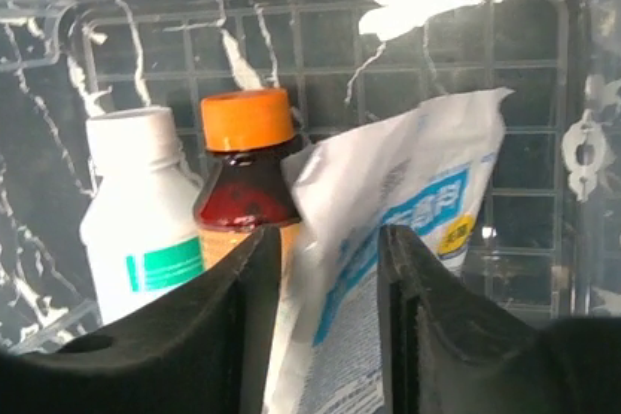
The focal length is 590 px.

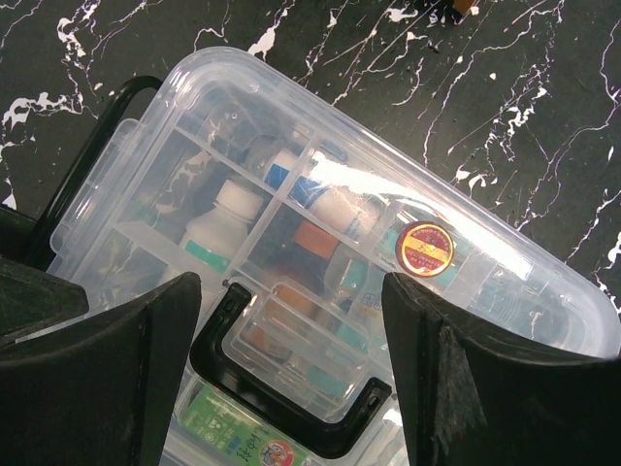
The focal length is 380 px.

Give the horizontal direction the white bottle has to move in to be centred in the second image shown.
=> right
